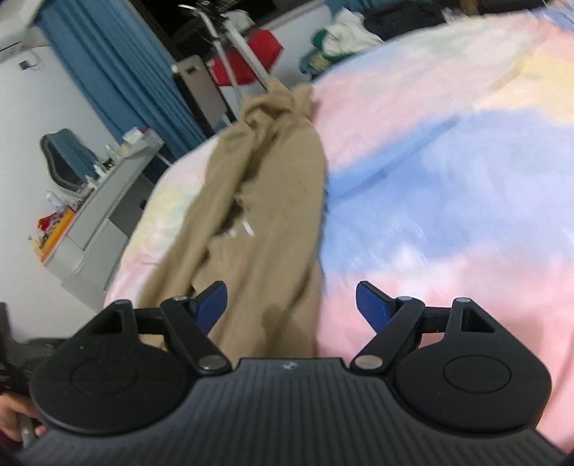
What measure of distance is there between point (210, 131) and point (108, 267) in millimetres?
866

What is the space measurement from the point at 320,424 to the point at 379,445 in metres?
0.01

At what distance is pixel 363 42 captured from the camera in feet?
2.85

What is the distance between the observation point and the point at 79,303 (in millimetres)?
1131

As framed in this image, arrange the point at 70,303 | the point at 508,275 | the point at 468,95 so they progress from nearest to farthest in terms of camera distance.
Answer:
the point at 508,275 → the point at 468,95 → the point at 70,303

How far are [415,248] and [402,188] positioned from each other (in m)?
0.07

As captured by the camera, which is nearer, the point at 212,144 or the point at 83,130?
the point at 212,144

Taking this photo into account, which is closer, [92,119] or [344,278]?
[344,278]

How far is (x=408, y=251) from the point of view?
0.20 meters

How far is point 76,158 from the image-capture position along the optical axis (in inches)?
59.08

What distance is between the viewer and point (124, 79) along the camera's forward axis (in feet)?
5.13

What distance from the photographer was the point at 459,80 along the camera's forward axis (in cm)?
29.9

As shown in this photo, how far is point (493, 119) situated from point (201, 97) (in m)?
1.12

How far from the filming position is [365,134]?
340 mm

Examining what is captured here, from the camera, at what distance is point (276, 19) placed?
4.342 feet

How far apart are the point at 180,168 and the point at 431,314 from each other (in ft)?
2.07

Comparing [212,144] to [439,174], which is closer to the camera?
[439,174]

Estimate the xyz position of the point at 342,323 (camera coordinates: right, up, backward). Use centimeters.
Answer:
(3.9, -7.6, -19.2)

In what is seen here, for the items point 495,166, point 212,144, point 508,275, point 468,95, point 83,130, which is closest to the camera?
point 508,275

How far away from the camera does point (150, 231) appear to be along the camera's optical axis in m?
0.46

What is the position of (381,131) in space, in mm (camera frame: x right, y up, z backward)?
(119, 123, -326)

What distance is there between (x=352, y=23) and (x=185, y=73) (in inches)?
30.22

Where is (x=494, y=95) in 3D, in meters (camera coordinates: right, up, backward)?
(0.268, 0.170, -0.244)
